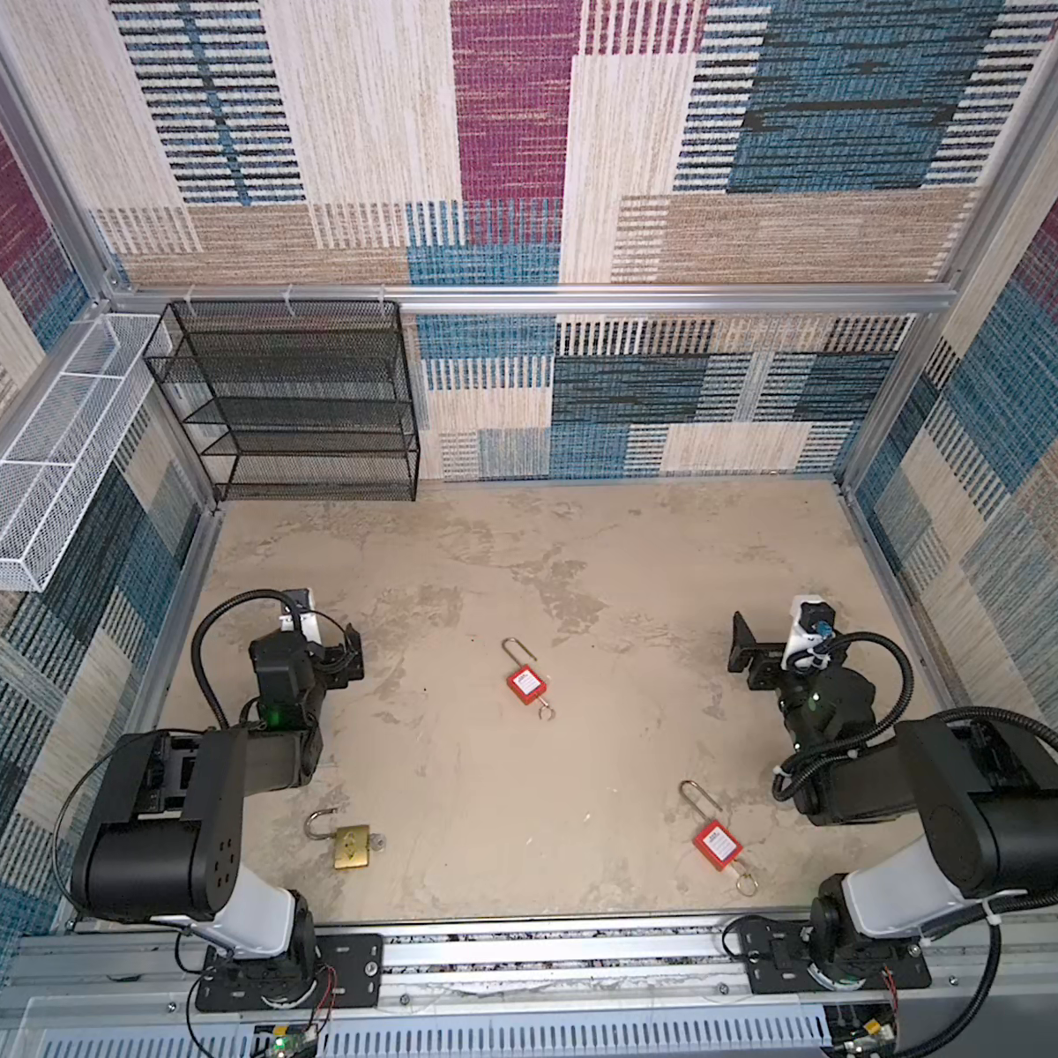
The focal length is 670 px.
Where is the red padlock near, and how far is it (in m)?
(715, 844), 0.815 m
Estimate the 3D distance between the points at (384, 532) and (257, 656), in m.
0.466
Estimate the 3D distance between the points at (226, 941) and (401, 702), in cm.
42.8
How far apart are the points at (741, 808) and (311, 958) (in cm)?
53.9
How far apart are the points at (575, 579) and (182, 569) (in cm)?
68.7
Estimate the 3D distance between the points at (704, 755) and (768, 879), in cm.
16.3
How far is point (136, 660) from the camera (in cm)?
101.8
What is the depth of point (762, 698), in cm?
95.9
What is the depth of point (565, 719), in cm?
94.0
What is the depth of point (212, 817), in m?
0.461
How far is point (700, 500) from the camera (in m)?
1.221
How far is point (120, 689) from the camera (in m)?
0.969
